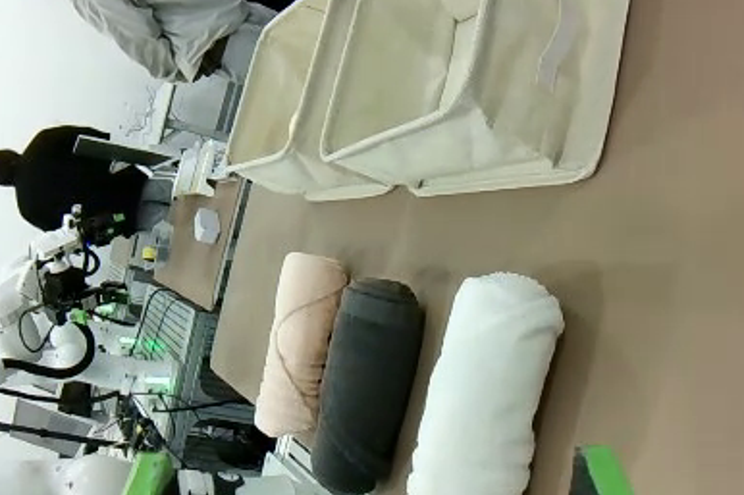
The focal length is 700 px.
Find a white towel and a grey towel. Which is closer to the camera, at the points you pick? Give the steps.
White towel: pixel (478, 415), depth ≈ 47.1 cm
Grey towel: pixel (365, 382), depth ≈ 63.3 cm
Comparison: 47.1 < 63.3
Closer: white towel
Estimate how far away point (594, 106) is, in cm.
50.9
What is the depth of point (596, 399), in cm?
46.6
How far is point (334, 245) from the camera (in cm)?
90.1
